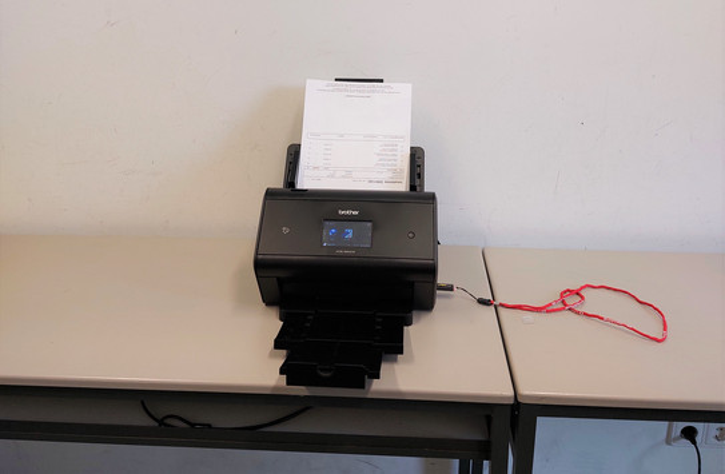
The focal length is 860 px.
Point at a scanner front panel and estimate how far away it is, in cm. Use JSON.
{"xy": [347, 228], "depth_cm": 147.2}
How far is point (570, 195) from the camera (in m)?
1.785
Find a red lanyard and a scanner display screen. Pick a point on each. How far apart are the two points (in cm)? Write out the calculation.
Red lanyard: pixel (580, 302), depth ≈ 156.0 cm
Scanner display screen: pixel (346, 234), depth ≈ 146.8 cm
Offset across the image ≈ 43.9 cm
Depth offset = 156.0 - 146.8 = 9.2 cm
Total distance = √(offset across the image² + depth offset²) = √(43.9² + 9.2²) = 44.9 cm
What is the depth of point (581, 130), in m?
1.726
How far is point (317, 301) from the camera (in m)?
1.490
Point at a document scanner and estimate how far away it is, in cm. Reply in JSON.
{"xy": [345, 273], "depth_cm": 145.1}
